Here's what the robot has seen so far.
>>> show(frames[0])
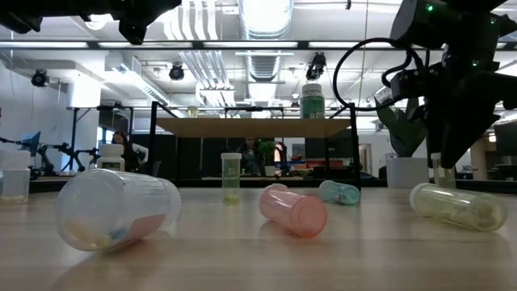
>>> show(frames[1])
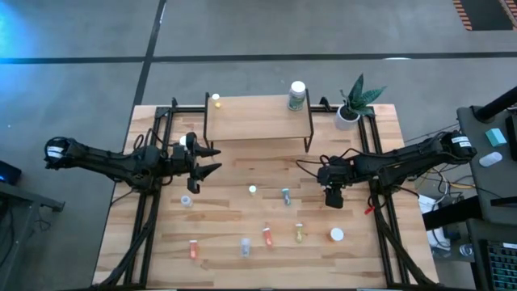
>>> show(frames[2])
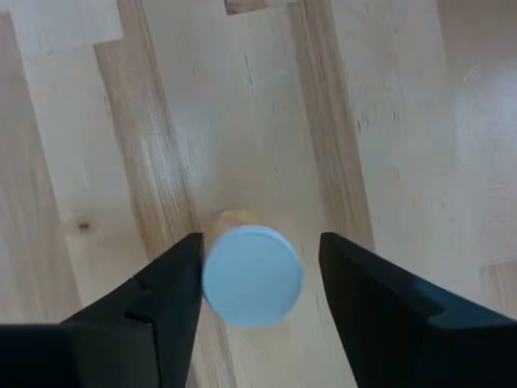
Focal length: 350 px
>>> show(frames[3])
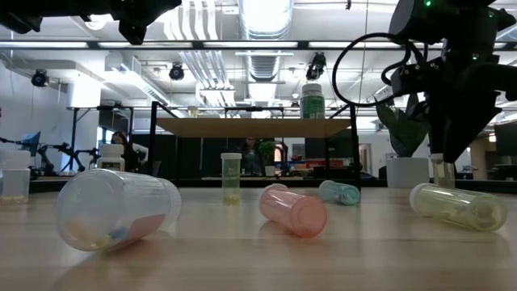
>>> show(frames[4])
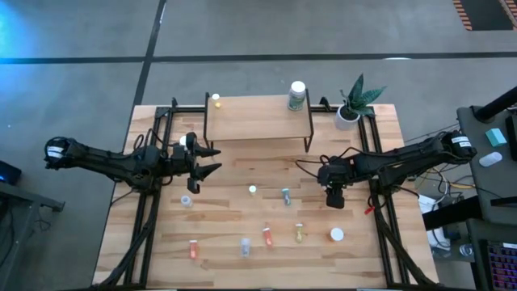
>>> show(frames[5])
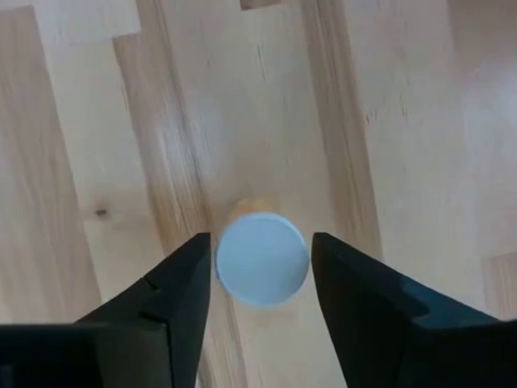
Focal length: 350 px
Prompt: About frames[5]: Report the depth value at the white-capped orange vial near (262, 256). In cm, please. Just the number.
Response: 9.5

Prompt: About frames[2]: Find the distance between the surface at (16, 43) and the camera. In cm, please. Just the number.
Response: 13.8

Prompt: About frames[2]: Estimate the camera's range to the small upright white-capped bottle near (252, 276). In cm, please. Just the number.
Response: 9.1

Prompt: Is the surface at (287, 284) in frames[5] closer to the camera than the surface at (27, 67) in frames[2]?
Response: yes

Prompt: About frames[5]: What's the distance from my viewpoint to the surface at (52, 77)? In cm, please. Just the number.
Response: 14.6

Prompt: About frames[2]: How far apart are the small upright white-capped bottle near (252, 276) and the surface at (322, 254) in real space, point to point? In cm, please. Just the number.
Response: 3.1

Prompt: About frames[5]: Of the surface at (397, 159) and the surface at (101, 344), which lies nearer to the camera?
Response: surface at (101, 344)

